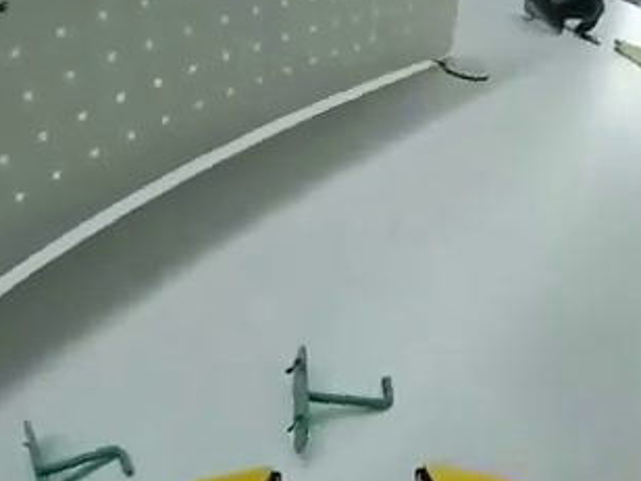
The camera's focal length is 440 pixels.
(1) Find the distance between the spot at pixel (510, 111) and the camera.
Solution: 37.3 centimetres.
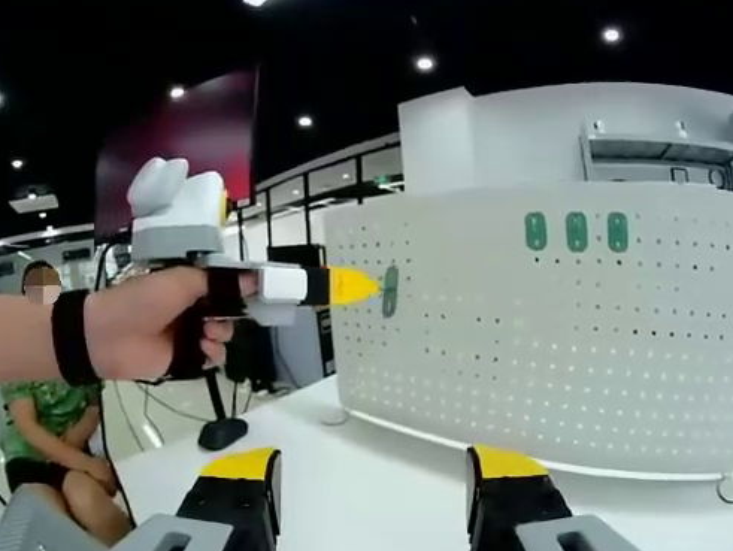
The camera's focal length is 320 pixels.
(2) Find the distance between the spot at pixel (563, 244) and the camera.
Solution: 30.9 centimetres.
